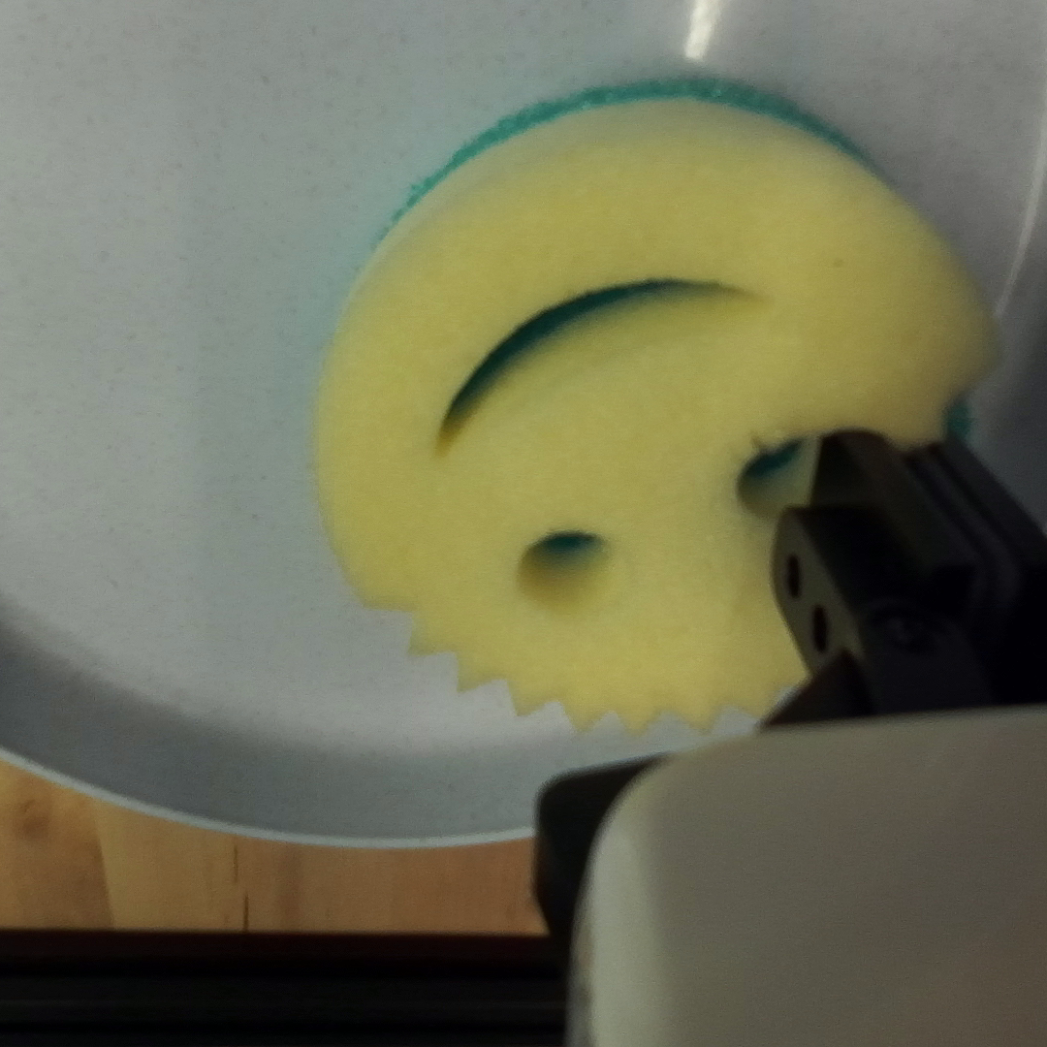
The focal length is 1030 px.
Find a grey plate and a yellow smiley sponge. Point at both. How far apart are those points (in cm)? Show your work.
Grey plate: at (33, 350), depth ≈ 18.1 cm
Yellow smiley sponge: at (634, 390), depth ≈ 14.3 cm
Gap in the image plane ≈ 10.0 cm
Depth gap = 18.1 - 14.3 = 3.8 cm
Straight-line distance = √(gap in the image plane² + depth gap²) = √(10.0² + 3.8²) = 10.7 cm
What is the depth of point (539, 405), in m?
0.145
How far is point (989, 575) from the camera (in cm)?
11.8
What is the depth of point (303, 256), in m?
0.174
